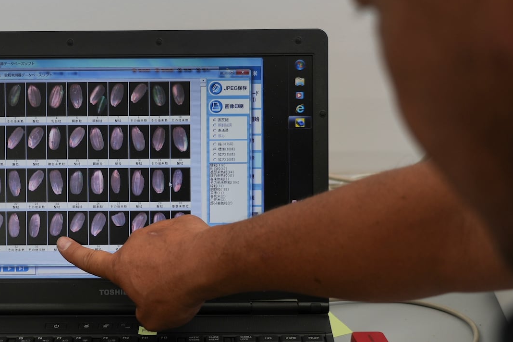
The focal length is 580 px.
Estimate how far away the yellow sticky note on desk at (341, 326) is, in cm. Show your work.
Edge pixels: (328, 313), (351, 333)
Physical size ~ 4.1 cm
Size in the image = sqrt((351 - 328)**2 + (333 - 313)**2) = 30 px
Depth = focal length * physical size / size in the image = 580 * 4.1 / 30 = 79.3 cm
